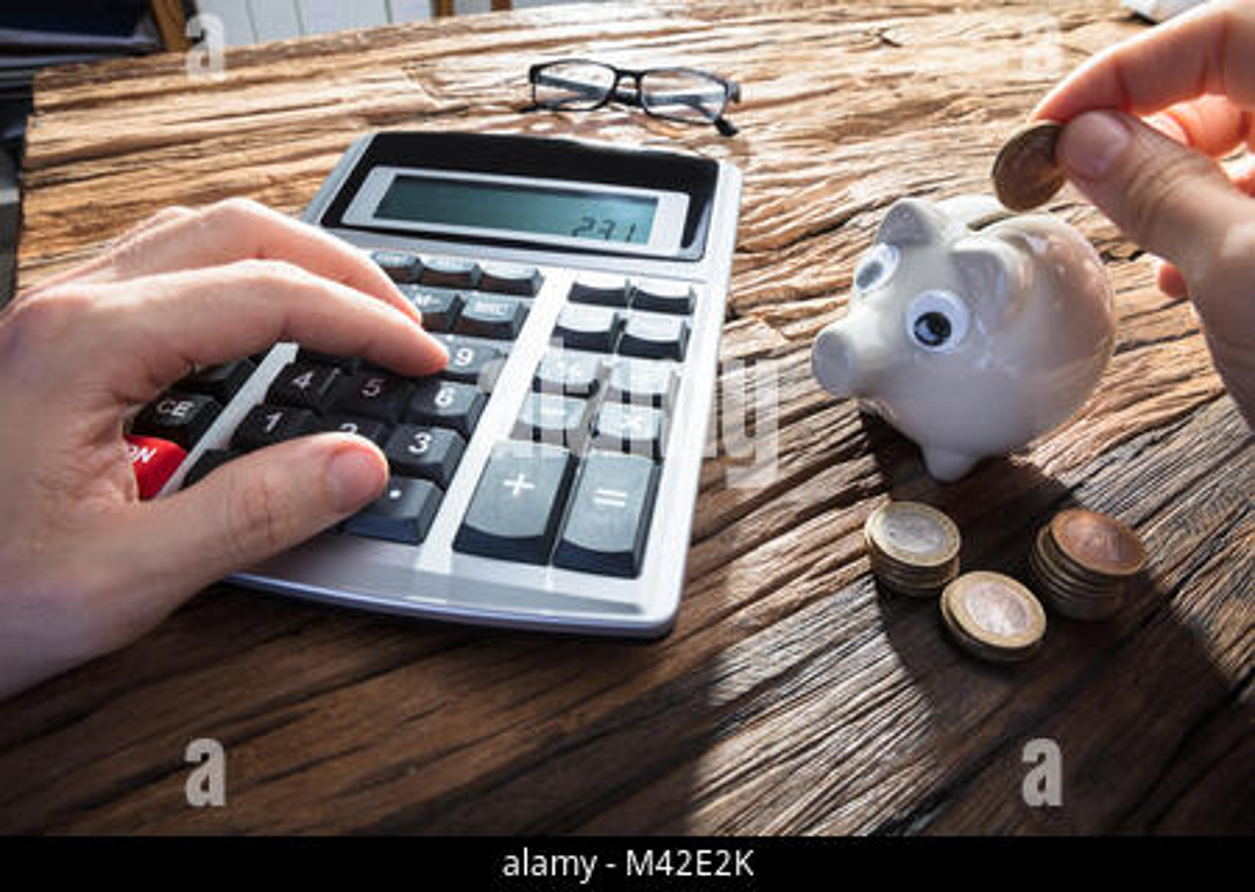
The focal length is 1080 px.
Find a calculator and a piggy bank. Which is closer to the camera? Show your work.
Calculator: pixel (514, 388), depth ≈ 30.8 cm
Piggy bank: pixel (971, 330), depth ≈ 27.1 cm
Depths: 27.1 < 30.8
Closer to the camera: piggy bank
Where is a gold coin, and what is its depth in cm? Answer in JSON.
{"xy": [1097, 542], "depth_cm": 27.7}
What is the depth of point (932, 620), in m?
0.271
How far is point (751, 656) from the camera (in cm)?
26.4
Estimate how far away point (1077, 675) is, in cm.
25.8
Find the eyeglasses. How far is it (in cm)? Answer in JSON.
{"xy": [645, 90], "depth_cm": 54.0}
